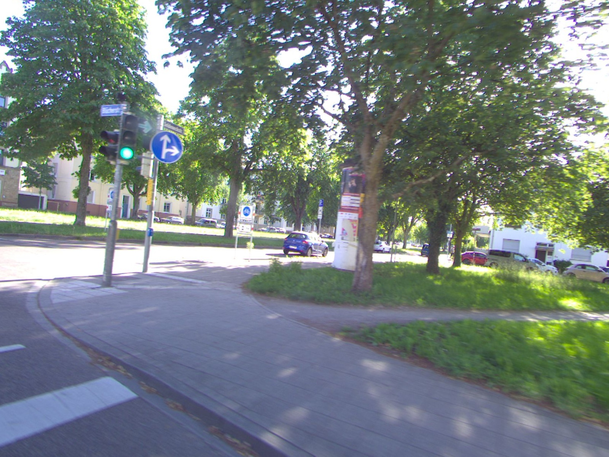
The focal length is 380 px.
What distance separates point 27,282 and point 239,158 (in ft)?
78.8

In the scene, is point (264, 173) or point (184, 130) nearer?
point (184, 130)

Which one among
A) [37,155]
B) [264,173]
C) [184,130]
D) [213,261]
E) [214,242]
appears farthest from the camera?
[264,173]

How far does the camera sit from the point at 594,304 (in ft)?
41.2

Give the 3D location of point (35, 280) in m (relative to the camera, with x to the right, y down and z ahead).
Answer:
(-5.02, 0.94, 7.09)

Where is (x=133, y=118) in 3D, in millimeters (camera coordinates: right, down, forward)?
(-3090, -1912, 6920)

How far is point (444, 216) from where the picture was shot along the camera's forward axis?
56.6 feet

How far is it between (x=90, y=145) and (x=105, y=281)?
52.8ft

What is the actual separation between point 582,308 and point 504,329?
7553mm

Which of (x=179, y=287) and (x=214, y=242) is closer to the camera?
(x=179, y=287)

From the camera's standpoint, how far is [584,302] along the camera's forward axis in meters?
11.8

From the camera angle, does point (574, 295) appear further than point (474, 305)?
Yes

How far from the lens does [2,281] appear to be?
6760mm

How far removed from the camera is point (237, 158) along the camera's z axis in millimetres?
28077

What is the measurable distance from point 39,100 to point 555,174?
19891 mm

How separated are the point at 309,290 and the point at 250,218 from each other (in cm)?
747

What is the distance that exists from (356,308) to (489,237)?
139 feet

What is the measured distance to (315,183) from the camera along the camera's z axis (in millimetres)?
40695

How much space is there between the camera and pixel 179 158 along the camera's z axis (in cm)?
752

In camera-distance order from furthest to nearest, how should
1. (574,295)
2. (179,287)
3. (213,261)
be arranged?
1. (574,295)
2. (213,261)
3. (179,287)

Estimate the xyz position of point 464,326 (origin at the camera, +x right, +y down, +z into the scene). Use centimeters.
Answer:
(262, 154, 607)

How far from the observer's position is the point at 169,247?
18712 millimetres

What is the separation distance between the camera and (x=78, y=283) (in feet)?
23.8
